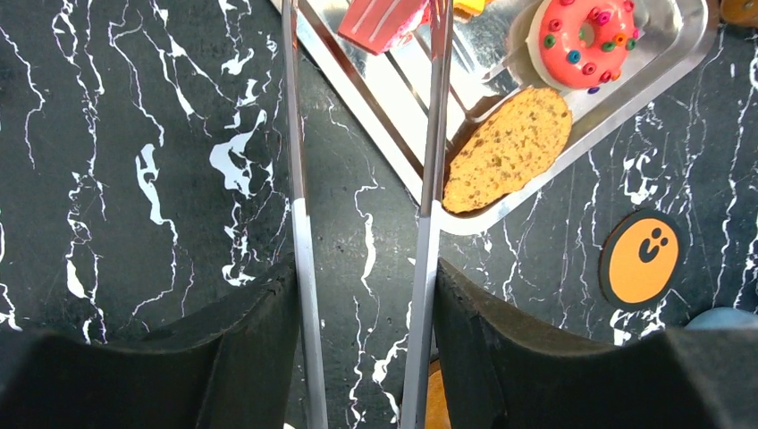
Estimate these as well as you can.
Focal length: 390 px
Nudging the orange smiley coaster seen at [643, 250] so it sits further from the image's vertical centre line means moving it which way, right or left? -> right
Which way should the camera turn, left or right, for the brown cookie to still be visible after whatever is at the centre of the current view has left the frame? -> right
